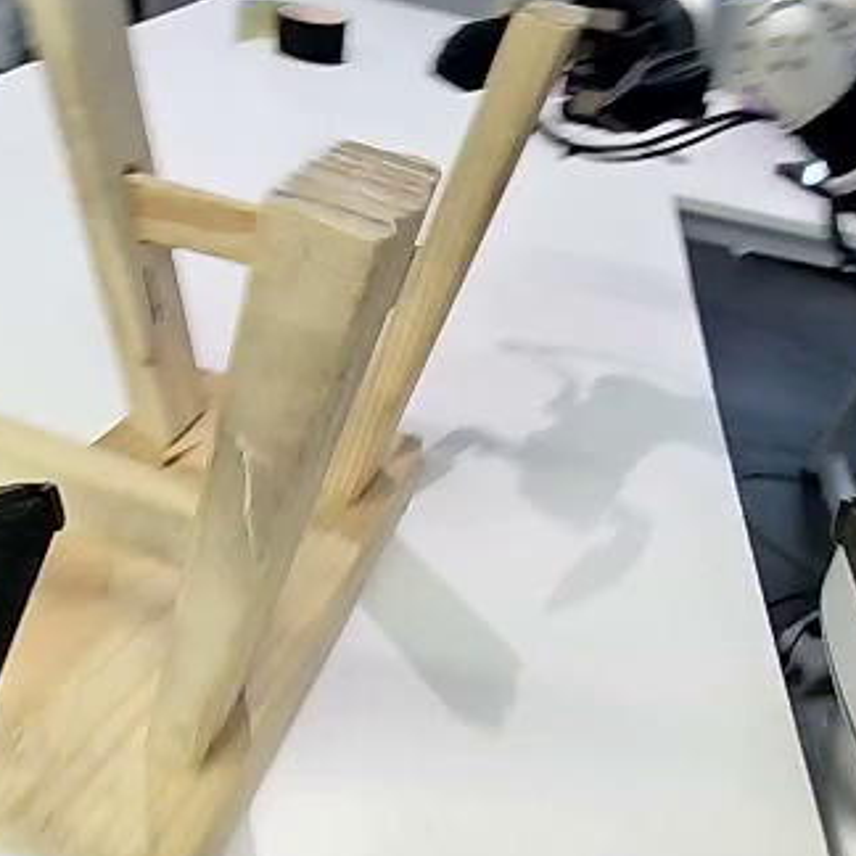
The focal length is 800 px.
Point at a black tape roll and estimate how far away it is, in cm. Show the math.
Position in the image: (305, 30)
Endpoints: (278, 34), (344, 34)
Span in pixels = 344 - 278 = 66 px
Real span ~ 8.1 cm
Depth = focal length * real span / span in pixels = 800 * 8.1 / 66 = 98.2 cm
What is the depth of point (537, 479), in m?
0.44
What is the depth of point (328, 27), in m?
0.97
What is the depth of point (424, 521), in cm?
39.5
